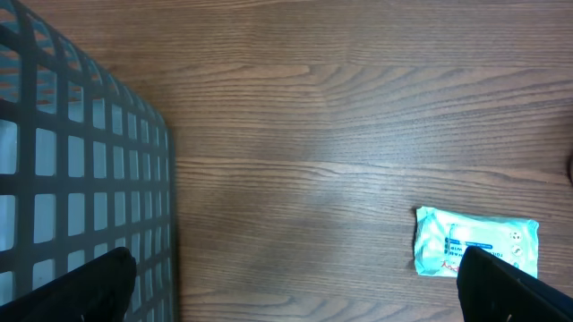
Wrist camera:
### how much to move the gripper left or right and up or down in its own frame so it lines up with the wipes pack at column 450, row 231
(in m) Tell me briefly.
Move the gripper 0.177 metres right and 0.134 metres down.

